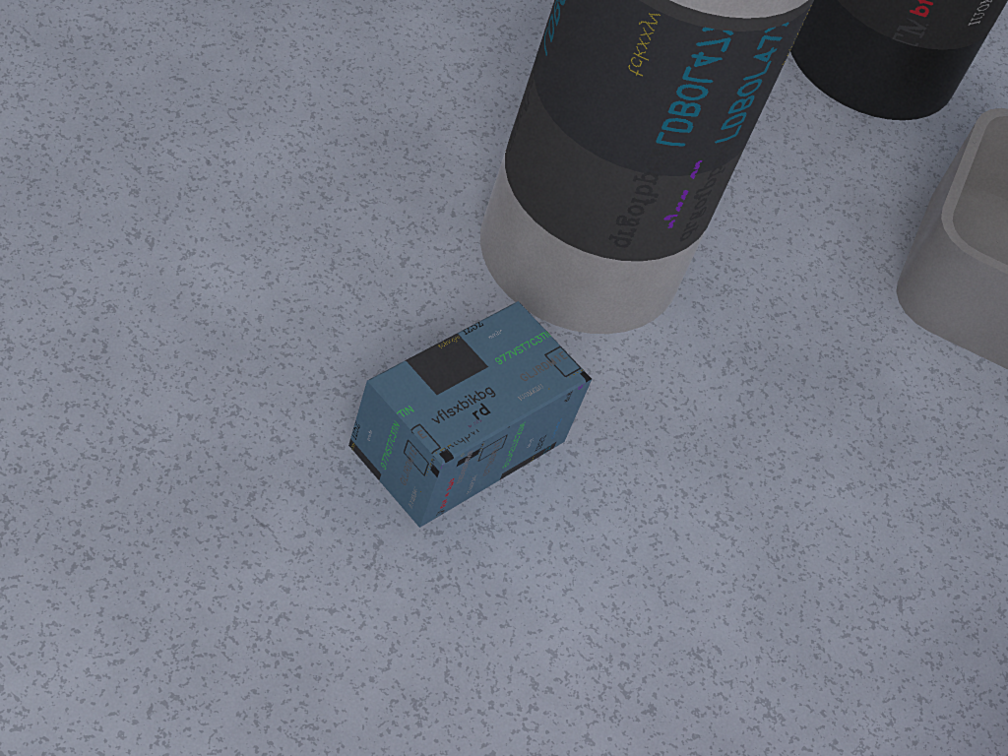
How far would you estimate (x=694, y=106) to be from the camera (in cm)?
56.8

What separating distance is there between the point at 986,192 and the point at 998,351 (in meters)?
0.088

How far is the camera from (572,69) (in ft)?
1.894

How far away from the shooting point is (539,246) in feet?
2.068

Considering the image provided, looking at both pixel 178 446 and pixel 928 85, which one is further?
pixel 928 85

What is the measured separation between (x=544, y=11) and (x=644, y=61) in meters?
0.207

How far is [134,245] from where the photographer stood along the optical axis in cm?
63.1

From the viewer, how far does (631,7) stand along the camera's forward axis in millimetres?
546

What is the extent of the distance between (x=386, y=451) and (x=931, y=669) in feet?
0.627

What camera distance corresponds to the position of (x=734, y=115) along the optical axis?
57.8cm

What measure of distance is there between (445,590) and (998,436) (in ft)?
0.733

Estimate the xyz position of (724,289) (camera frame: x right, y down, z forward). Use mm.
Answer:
(81, -33, 682)

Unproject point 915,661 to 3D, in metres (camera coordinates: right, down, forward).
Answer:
(0.134, 0.092, 0.600)

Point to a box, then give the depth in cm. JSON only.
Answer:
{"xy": [468, 411], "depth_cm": 57.3}

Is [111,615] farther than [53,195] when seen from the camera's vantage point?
No

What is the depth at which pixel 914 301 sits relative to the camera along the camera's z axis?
2.264 feet

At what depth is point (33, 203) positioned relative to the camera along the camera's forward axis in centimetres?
63.2

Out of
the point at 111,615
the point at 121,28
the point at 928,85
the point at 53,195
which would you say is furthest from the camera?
the point at 928,85
